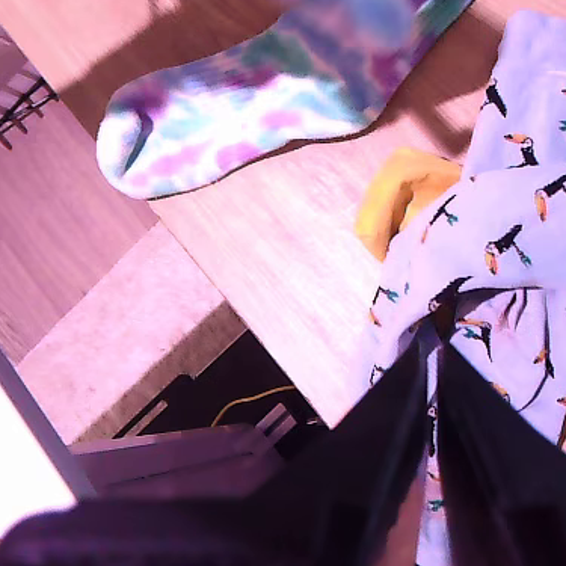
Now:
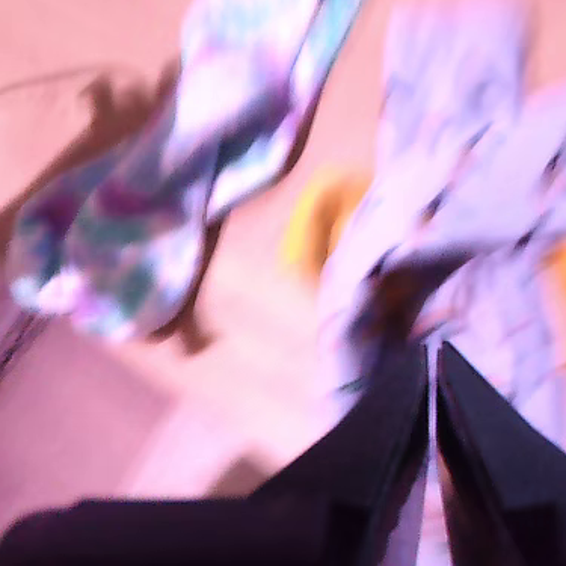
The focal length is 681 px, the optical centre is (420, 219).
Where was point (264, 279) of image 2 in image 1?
[326, 222]
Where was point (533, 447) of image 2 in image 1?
on the gripper
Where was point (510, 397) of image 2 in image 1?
[519, 409]
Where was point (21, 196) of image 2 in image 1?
[106, 58]
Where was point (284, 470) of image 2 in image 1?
on the gripper
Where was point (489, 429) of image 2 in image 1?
on the gripper
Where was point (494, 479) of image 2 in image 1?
on the gripper
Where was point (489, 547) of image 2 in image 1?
on the gripper
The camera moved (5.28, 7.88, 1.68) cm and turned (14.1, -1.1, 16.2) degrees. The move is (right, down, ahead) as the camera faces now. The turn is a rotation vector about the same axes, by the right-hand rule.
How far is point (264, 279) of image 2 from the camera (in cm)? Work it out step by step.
Same point in image 1: (326, 222)
Lens distortion: small
With the camera's turn undone = (326, 222) rotated by (-14.1, 1.1, -16.2) degrees = (365, 416)
Parallax in y = 416 - 279 = 137 px
Pixels from centre = 416 - 219 = 197 px
Depth = (focal length * move down - pixels from centre * move ahead) / parallax = (681 * 7.88 - 197 * 1.68) / 137 = (5366.28 - 330.96) / 137 = 5035.32 / 137 = 36.8 cm
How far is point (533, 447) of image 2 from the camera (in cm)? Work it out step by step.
Same point in image 1: it moves with the camera, so can't triangulate
Depth by eye: about 9.0 cm
